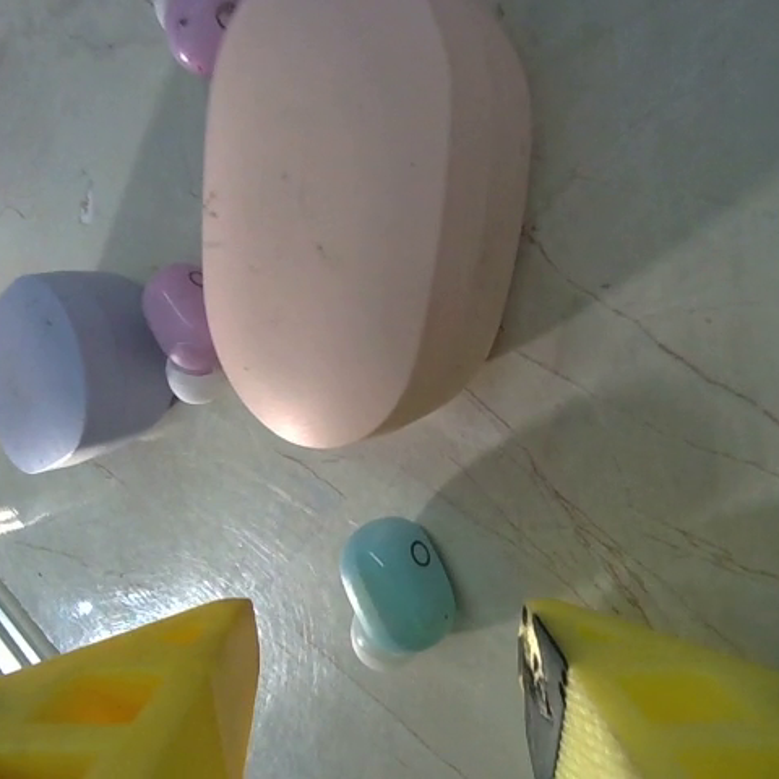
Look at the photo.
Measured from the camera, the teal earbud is 98mm away.
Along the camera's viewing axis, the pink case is 69mm out.
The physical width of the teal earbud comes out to 17mm.
